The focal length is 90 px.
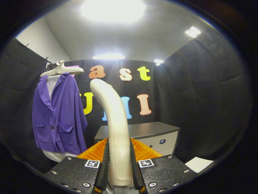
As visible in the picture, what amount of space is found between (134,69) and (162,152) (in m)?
1.206

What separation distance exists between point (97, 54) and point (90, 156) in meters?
3.502

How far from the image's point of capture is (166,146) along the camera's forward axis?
44.5 centimetres

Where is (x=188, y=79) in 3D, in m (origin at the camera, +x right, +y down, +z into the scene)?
(0.604, -0.204, 0.731)

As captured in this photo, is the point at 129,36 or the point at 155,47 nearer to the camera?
the point at 129,36

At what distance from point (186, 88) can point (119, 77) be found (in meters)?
0.863

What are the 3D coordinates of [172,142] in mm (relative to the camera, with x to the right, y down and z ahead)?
(292, 329, 452)

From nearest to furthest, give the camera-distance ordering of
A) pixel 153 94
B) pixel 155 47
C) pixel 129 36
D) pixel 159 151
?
pixel 159 151 → pixel 153 94 → pixel 129 36 → pixel 155 47

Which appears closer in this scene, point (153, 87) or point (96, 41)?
point (153, 87)

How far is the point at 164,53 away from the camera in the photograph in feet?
9.289

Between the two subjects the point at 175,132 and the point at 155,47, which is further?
the point at 155,47

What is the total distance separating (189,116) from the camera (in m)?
0.690

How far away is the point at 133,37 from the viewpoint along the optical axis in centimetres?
201.5

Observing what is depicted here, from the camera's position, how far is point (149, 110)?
1.092 metres

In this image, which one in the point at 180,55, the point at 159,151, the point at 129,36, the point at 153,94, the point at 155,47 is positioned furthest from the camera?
the point at 155,47

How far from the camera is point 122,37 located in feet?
6.549

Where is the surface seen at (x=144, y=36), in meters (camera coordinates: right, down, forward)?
(0.527, -2.035, 1.951)

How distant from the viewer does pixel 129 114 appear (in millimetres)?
1036

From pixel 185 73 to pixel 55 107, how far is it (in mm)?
1146

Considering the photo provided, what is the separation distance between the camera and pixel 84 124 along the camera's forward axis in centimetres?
47.3

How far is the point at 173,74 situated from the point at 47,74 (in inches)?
49.53

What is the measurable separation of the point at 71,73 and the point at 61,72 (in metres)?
0.084

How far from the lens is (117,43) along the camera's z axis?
90.62 inches
